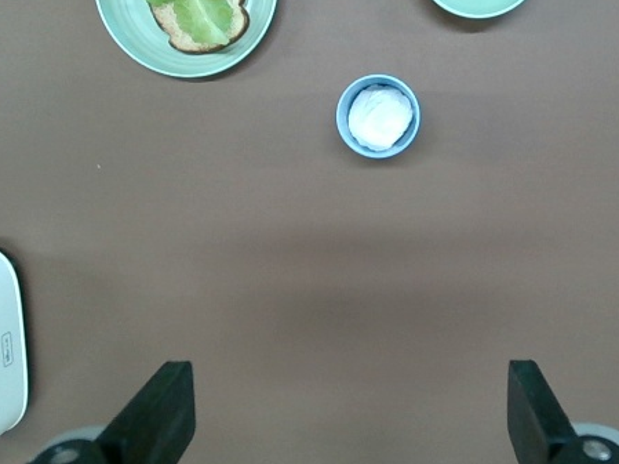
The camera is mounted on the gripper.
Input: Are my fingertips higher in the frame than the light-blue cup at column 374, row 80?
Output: no
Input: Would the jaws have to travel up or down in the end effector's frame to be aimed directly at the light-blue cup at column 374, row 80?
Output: up
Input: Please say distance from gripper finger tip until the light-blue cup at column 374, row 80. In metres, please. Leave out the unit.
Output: 0.410
